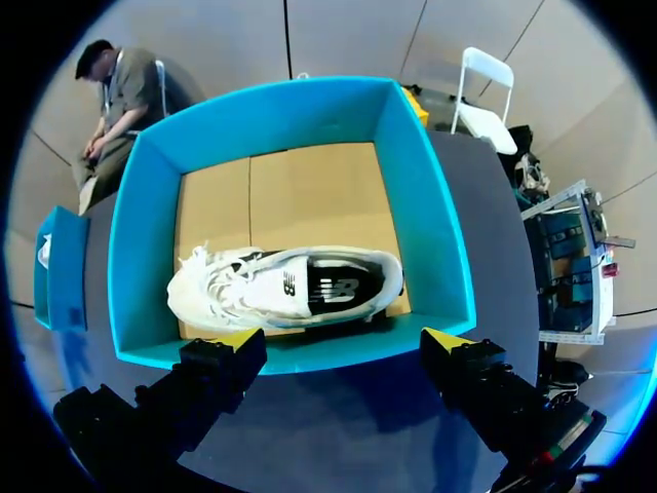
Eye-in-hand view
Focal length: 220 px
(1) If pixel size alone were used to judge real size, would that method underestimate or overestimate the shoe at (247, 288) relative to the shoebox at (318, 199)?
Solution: Overestimate.
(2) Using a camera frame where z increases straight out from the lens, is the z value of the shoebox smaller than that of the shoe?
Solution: No.
